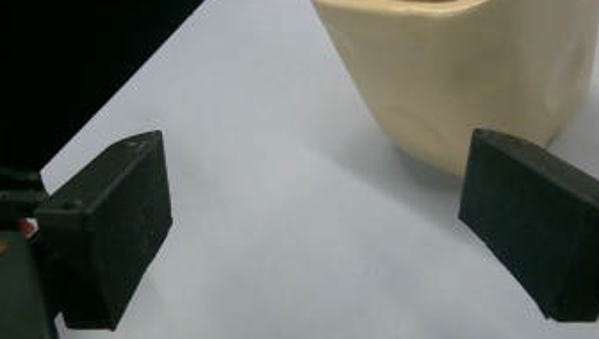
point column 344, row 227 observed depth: 22cm
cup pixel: column 462, row 54
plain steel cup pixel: plain steel cup not visible
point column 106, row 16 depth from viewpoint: 105cm
